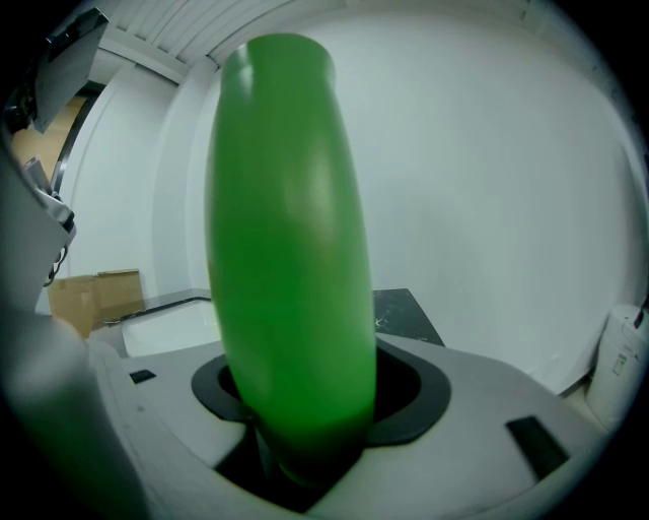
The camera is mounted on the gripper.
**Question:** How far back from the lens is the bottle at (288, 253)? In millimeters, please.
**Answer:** about 43 millimeters

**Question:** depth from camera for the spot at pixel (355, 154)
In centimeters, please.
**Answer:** about 38.2 centimeters

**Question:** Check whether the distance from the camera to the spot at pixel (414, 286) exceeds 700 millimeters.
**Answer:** no

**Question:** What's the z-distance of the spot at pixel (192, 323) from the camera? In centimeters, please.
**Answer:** about 30.8 centimeters

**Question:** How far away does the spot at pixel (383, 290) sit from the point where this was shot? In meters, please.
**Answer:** about 0.364 meters

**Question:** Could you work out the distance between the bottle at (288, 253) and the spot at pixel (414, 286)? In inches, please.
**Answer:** about 15.9 inches

